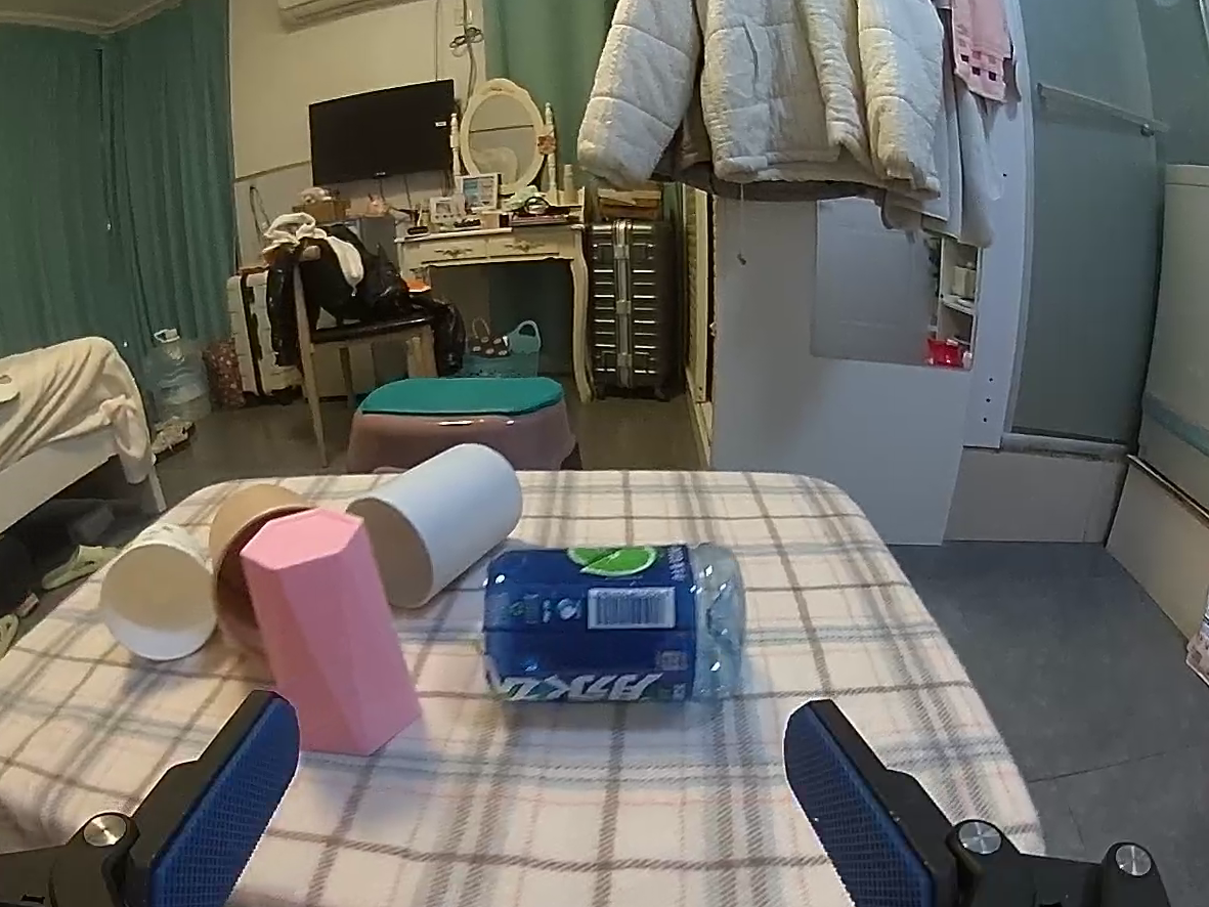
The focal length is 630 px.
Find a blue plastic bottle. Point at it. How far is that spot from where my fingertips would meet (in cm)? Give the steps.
Where the fingertips would meet: pixel (549, 697), depth: about 12.9 cm
Blue plastic bottle: pixel (575, 622), depth: about 25.6 cm
Forward = object depth - fingertip depth = 25.6 - 12.9 = 12.7 cm
Right of the fingertips: about 1.2 cm
Down from the fingertips: about 0.4 cm
Distance = sqrt(forward^2 + right^2 + down^2) = sqrt(12.7^2 + 1.2^2 + 0.4^2) = 12.8 cm
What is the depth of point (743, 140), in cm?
85.2
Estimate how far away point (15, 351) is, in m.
2.324
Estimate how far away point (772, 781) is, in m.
0.231
